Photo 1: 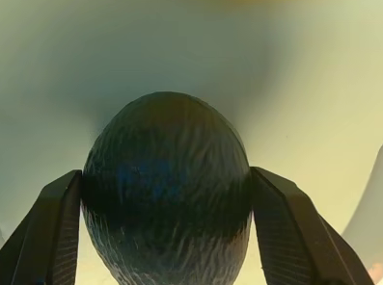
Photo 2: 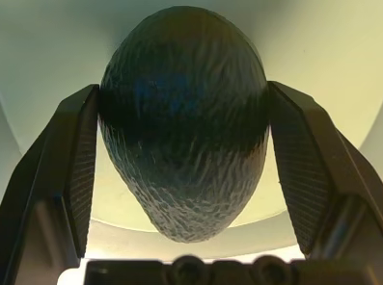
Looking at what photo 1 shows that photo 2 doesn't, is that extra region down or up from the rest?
up

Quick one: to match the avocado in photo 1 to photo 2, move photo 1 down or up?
up

